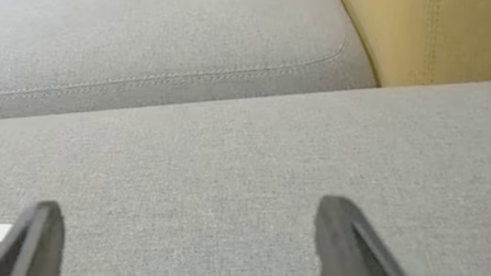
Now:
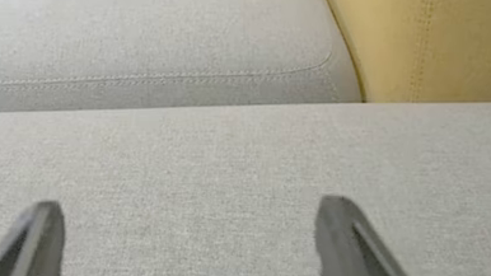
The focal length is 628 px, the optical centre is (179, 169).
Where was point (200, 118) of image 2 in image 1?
[219, 110]
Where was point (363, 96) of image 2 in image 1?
[377, 81]
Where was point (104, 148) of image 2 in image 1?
[129, 141]
